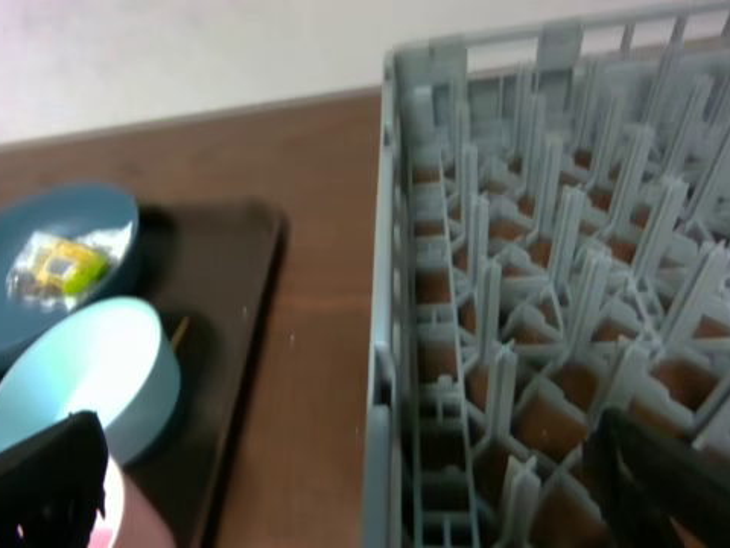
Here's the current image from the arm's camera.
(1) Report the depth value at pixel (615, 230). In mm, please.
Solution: 367mm
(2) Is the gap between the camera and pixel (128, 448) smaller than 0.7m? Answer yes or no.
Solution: yes
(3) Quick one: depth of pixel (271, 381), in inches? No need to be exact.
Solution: 13in
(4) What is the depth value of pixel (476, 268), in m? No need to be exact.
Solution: 0.33m
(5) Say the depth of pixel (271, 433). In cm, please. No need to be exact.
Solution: 31cm
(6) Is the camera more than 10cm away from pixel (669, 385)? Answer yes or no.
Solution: yes
